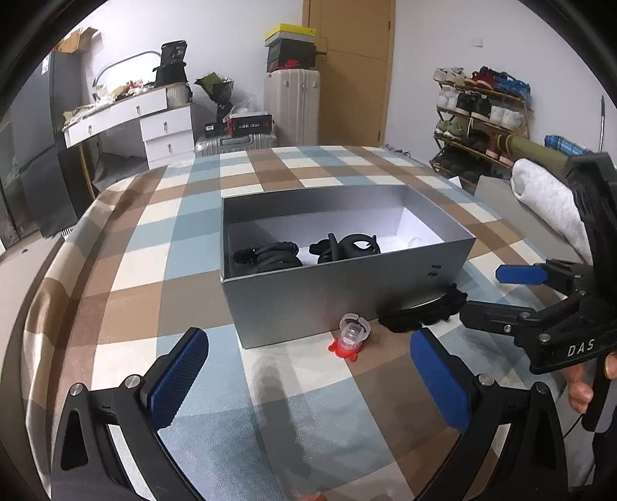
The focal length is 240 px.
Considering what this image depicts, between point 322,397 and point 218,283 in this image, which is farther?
point 218,283

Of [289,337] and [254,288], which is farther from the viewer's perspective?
[289,337]

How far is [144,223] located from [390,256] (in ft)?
0.997

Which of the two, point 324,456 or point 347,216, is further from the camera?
point 347,216

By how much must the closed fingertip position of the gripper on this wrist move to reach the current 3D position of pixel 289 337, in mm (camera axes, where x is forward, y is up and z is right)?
(19, -13, -12)

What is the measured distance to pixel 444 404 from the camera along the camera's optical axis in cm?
6.5

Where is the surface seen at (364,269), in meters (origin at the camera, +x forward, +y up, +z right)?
(0.128, -0.003, 0.031)

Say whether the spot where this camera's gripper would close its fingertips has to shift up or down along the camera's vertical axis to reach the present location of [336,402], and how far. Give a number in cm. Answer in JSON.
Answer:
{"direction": "down", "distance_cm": 4.7}

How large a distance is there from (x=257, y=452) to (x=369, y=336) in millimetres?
106

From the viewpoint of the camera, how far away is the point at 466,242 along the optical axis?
0.148 meters

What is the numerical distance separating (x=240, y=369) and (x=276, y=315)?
0.045 m

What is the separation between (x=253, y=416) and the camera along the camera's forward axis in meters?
0.112

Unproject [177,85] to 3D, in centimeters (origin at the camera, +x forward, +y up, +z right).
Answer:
(96.3, 106.8, -78.5)

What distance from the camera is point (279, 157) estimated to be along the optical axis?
475 millimetres

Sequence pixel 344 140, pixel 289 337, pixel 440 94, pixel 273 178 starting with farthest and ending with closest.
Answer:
pixel 344 140 → pixel 440 94 → pixel 273 178 → pixel 289 337

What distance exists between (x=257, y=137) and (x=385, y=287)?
124.3 cm

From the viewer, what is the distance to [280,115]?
1.258 metres

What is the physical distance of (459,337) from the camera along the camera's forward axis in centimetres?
15.4

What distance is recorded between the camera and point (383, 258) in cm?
12.7

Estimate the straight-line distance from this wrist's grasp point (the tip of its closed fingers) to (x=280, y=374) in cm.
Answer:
3.8

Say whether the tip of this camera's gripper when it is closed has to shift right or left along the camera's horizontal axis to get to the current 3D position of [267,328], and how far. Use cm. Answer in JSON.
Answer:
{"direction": "left", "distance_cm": 2.5}

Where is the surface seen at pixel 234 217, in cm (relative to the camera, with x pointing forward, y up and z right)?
(18.4, 3.7, -6.0)

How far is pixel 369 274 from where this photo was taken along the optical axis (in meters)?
0.132

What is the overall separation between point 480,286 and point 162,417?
27.1cm

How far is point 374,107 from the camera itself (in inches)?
72.78

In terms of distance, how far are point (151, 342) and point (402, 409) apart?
177 millimetres

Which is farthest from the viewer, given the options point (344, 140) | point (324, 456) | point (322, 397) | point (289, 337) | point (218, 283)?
point (344, 140)
